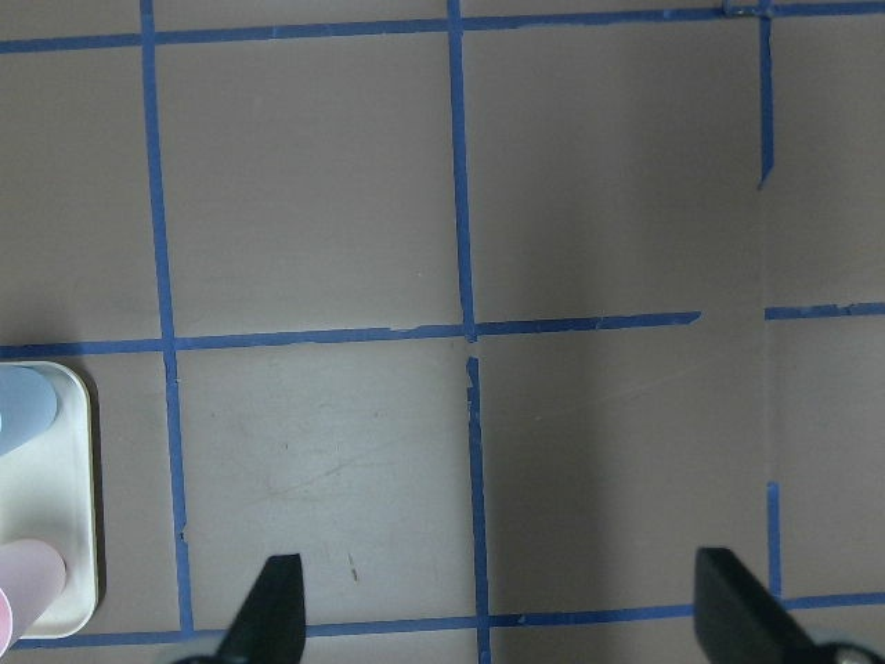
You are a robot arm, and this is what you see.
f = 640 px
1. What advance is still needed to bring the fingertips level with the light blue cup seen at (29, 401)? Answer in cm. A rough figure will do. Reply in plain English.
Only counting the approach direction, the light blue cup seen at (29, 401) is forward of the fingertip plane by 30 cm.
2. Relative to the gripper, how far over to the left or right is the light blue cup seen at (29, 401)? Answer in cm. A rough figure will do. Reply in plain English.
Seen from the wrist camera, the light blue cup seen at (29, 401) is offset from the fingertips by 32 cm left.
